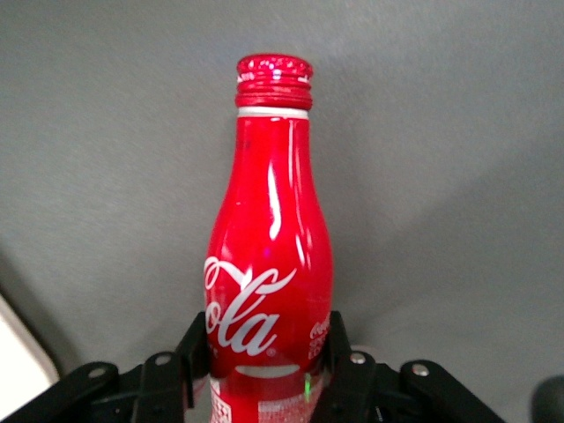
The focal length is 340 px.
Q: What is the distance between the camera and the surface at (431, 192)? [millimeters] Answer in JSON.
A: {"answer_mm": 165}
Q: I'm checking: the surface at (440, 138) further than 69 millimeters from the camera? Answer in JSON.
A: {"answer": true}
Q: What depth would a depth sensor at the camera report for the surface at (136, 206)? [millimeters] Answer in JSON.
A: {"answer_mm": 170}
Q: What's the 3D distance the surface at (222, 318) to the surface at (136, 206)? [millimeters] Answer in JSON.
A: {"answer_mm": 85}
